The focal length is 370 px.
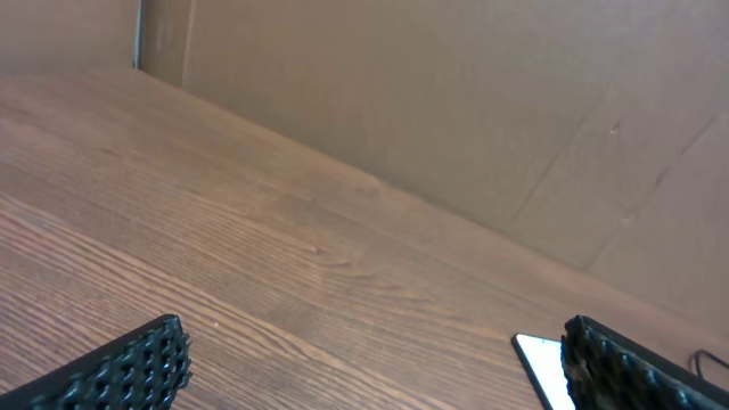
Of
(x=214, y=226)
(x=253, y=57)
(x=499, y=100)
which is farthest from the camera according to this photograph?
(x=253, y=57)

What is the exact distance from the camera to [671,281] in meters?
0.597

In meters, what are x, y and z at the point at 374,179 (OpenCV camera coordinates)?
(0.015, -0.044, 0.622)

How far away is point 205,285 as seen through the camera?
31.3 centimetres

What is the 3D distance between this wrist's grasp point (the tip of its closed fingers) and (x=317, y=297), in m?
0.262

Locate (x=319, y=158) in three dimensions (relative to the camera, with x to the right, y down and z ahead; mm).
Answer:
(-76, -78, 615)

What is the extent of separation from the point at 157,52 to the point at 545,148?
69.9 centimetres

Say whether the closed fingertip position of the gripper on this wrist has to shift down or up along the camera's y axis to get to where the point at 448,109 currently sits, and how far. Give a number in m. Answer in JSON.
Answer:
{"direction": "up", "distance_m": 0.182}

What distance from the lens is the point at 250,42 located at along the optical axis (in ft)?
2.024

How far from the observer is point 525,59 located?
517 millimetres

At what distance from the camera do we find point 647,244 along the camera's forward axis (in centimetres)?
58.1

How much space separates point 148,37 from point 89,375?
30.85 inches

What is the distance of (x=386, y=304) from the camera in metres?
0.376

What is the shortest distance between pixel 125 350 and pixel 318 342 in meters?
0.253

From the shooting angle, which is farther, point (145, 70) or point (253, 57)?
point (145, 70)

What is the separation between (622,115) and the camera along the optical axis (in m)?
0.515

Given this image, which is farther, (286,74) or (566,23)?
(286,74)

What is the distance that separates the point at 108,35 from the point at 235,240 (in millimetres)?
531

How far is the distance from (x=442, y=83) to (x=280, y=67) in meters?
0.269

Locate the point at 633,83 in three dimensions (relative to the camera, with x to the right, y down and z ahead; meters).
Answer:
(0.365, -0.166, 0.497)

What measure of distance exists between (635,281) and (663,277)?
40mm

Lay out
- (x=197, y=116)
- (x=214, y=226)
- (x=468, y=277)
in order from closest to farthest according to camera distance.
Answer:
(x=214, y=226), (x=468, y=277), (x=197, y=116)

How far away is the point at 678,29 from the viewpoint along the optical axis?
462 millimetres

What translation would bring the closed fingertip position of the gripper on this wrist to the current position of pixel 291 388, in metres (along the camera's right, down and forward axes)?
(-0.052, 0.098, 0.168)

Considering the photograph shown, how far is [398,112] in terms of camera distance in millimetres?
593

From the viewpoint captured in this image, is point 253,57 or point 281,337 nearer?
point 281,337

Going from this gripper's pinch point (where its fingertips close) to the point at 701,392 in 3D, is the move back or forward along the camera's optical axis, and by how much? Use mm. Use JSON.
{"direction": "back", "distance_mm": 30}
